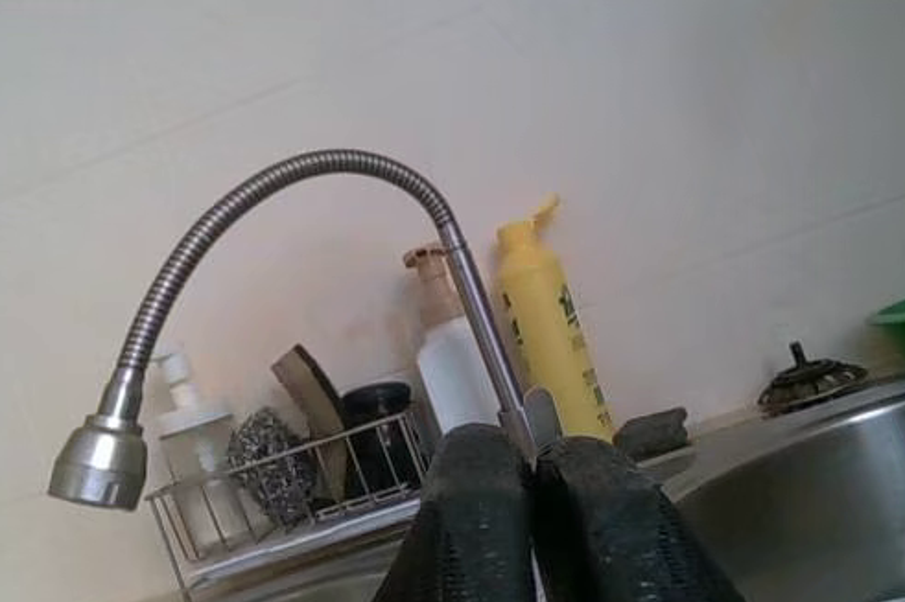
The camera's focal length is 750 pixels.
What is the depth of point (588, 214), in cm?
55.7
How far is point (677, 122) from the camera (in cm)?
55.4
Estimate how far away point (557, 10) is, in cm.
54.8
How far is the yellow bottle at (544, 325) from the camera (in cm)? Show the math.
True size ≈ 4.8 cm
Opposite edges: (513, 333), (578, 318)
Apparent size = √((578 − 513)² + (333 − 318)²) = 67 px
Depth = focal length × true size / apparent size = 750 × 4.8 / 67 = 53.7 cm
